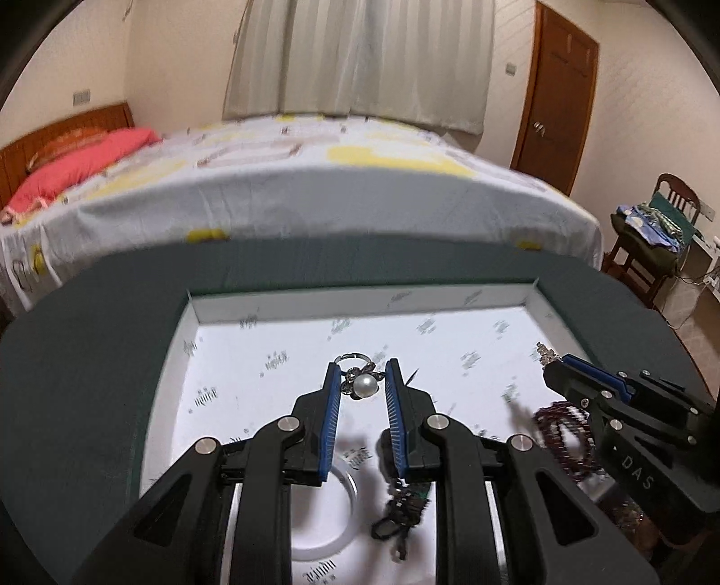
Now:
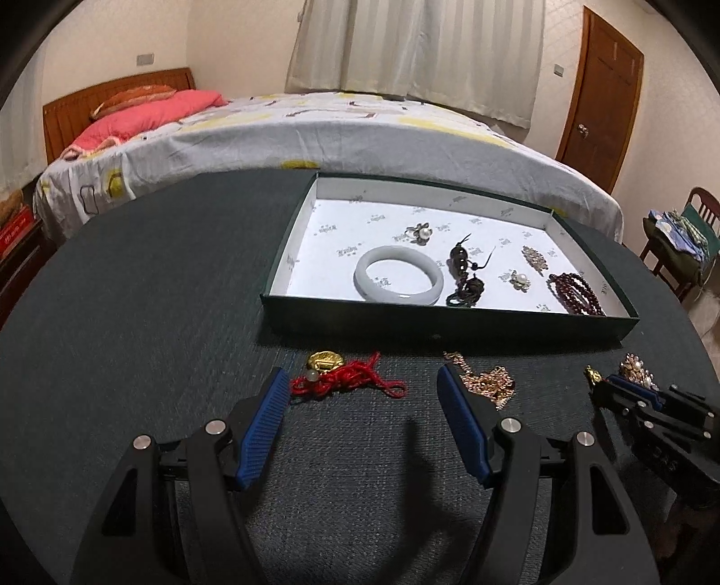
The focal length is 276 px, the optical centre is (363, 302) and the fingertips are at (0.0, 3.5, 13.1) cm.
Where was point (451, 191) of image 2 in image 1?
[386, 288]
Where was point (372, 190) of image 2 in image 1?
[268, 307]
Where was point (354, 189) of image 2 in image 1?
[243, 308]
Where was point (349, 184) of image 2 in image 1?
[235, 303]
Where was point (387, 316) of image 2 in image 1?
out of view
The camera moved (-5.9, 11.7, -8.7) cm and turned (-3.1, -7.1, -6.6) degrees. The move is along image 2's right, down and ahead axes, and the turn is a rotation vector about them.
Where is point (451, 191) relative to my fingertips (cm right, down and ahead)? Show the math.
In image 1: (386, 288)
Lens distortion: too large to triangulate
Depth by eye ≈ 30.6 cm
Right of the camera ≈ 10.8 cm
Down from the camera ≈ -13.6 cm
From the fingertips = (right, down, depth) − fingertips = (10.8, -13.6, 30.6) − (0.0, 3.5, 13.1) = (10.8, -17.1, 17.5) cm
Between the fingers? no
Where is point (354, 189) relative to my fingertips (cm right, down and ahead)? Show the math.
In image 1: (243, 308)
Lens distortion: too large to triangulate
Depth by eye ≈ 30.7 cm
Right of the camera ≈ -1.1 cm
Down from the camera ≈ -13.3 cm
From the fingertips = (right, down, depth) − fingertips = (-1.1, -13.3, 30.7) − (0.0, 3.5, 13.1) = (-1.1, -16.8, 17.6) cm
Between the fingers? no
